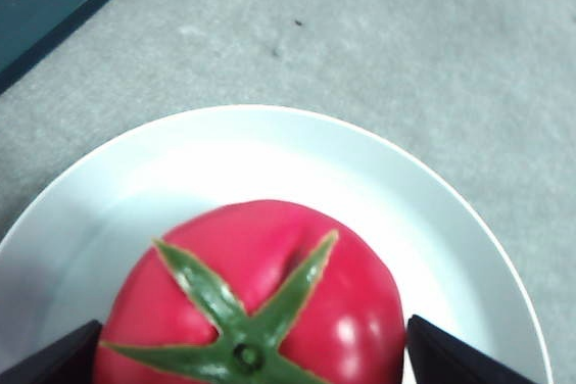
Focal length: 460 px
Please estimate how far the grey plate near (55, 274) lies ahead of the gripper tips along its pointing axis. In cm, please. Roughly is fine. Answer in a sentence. Depth-wise, along the approach, the grey plate lies in front of the fingers by 4 centimetres.
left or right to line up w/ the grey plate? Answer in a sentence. Compared with the jaws, the grey plate is off to the left.
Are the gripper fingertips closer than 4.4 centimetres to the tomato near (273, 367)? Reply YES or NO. YES
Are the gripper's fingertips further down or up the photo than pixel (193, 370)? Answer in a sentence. The gripper's fingertips are further up in the photo.
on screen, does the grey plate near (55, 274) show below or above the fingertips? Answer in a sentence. In the frame, the grey plate near (55, 274) is above the fingertips.
